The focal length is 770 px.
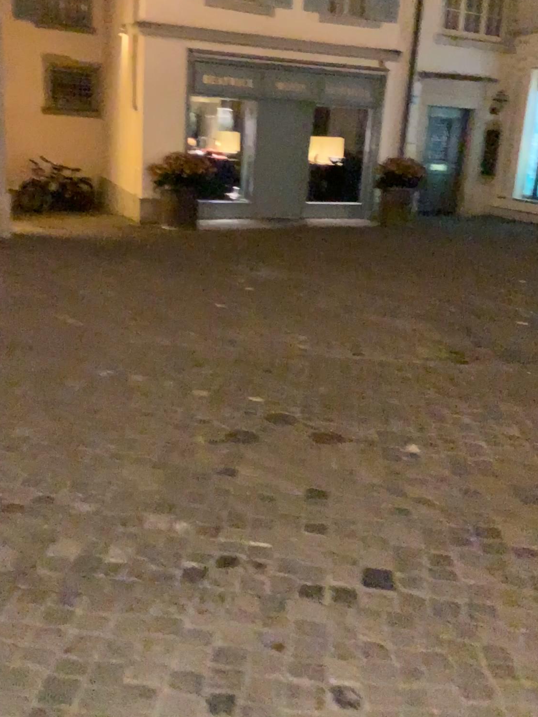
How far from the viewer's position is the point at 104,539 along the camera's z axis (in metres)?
2.74

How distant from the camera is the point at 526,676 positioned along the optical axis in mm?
2183

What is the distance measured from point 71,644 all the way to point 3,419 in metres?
1.76

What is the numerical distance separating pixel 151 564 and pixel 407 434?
168 centimetres

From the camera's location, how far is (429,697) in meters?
2.06

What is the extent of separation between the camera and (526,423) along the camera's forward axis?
4.10 metres

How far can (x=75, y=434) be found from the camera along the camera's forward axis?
3602 millimetres

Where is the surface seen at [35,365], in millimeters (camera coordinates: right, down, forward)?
(-1382, 45, 4514)

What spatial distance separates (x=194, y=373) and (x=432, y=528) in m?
2.04

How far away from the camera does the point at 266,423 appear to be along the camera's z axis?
387 cm

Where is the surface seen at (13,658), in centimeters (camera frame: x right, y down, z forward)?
(-70, 82, 209)

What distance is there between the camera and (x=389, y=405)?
424 centimetres

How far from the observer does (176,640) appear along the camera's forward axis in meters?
2.23

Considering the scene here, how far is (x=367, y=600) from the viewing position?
2492mm

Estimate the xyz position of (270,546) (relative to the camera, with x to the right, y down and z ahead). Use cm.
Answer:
(0, 67, 276)

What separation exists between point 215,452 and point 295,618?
48.4 inches
